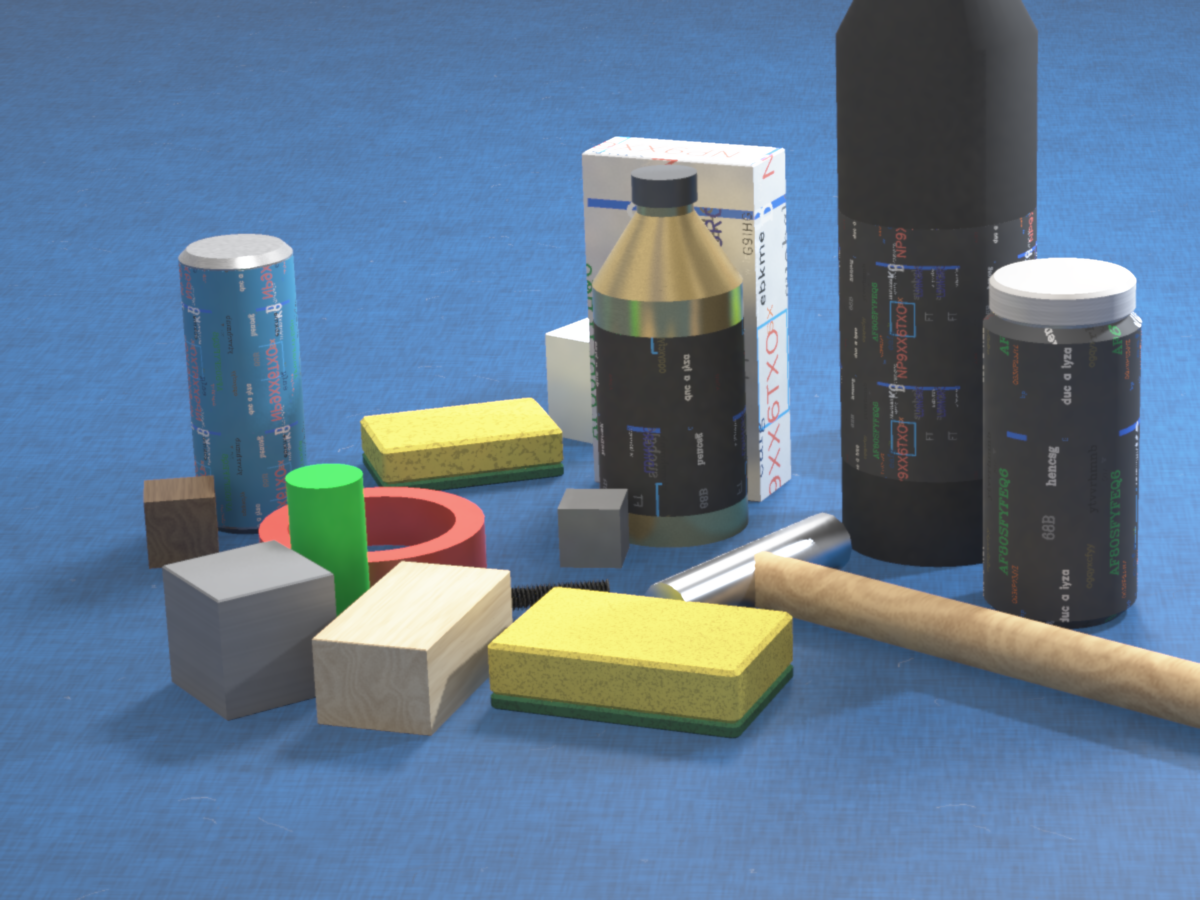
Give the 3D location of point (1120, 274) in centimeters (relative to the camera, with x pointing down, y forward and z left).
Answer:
(-7.3, 132.5, -21.6)

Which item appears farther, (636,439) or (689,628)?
(636,439)

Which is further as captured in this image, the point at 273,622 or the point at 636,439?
the point at 636,439

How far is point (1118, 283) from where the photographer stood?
4.304ft

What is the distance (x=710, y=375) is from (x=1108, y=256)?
21.84 inches

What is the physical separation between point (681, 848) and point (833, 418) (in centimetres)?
51.7

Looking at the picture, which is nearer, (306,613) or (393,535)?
(306,613)

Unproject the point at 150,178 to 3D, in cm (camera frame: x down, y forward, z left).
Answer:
(-18.9, 222.2, 31.3)

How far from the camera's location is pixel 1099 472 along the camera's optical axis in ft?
4.33

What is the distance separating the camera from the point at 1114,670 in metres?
1.25

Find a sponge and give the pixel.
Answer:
(462, 446)

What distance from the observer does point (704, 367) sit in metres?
1.44

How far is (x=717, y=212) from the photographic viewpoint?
148.1cm

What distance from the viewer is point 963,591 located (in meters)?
1.40

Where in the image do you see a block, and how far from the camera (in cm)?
(180,519), 145.5 cm

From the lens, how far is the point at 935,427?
140.4 centimetres

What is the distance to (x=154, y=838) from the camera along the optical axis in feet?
3.88

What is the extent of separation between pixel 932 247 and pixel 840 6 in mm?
1410

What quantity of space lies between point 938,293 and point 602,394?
0.556ft
